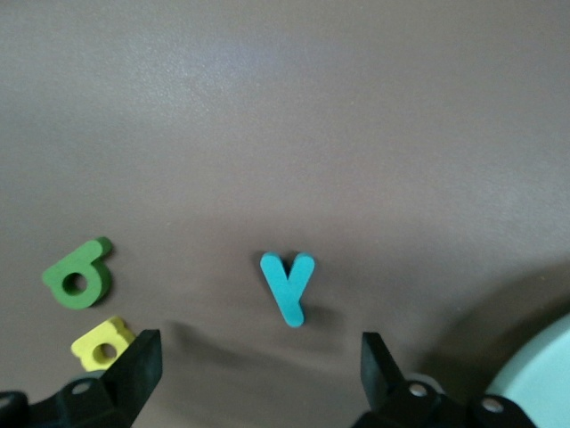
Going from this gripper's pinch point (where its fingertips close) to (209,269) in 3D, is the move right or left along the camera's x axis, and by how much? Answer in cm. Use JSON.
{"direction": "left", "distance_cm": 2.5}

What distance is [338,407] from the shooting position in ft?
0.55

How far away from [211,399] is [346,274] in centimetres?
9.0

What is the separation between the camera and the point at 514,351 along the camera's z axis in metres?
0.16

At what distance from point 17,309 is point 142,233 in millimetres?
73

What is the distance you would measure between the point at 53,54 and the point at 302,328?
16.6 cm

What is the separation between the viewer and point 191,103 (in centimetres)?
15.1

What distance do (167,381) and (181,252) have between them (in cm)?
6.4

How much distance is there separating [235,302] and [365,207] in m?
0.07

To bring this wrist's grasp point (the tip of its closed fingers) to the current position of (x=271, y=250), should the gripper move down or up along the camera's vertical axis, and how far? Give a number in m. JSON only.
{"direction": "up", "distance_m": 0.044}

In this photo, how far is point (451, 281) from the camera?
0.16m

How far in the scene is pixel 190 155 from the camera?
0.15 metres

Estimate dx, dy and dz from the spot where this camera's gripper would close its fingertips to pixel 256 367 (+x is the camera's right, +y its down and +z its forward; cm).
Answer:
(-0.4, 1.3, 0.1)

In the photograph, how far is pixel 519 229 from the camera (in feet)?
0.51

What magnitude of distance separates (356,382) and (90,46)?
0.641 feet

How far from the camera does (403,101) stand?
15.0 centimetres

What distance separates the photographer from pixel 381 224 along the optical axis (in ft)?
0.51

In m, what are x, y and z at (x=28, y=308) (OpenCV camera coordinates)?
(-0.124, 0.044, 0.164)

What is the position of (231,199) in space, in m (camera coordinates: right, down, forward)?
(-0.025, -0.007, 0.156)

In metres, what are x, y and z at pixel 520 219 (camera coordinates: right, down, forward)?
(0.106, 0.002, 0.155)

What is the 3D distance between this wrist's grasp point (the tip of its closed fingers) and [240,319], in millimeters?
15

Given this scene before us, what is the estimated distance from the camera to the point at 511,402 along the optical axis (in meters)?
0.10
